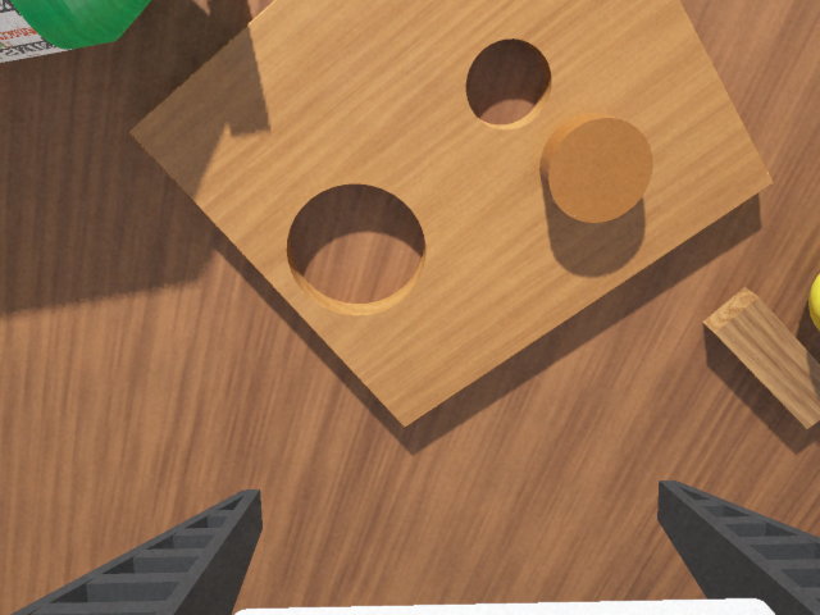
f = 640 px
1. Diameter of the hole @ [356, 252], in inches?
2.1
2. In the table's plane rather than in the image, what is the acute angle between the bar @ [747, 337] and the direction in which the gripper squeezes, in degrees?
45
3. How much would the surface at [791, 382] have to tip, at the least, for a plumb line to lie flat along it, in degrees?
90
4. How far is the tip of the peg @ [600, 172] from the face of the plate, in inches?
0.5
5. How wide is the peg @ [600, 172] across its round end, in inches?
1.4
